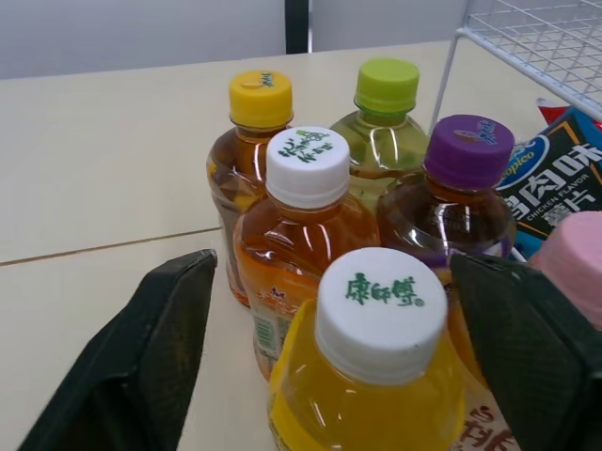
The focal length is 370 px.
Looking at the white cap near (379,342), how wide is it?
The white cap near (379,342) has a width of 2.8 centimeters.
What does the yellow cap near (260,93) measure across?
Measured across, the yellow cap near (260,93) comes to 2.9 centimeters.
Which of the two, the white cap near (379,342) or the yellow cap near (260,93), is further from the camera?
In terms of distance to the camera, between the white cap near (379,342) and the yellow cap near (260,93) the larger belongs to the yellow cap.
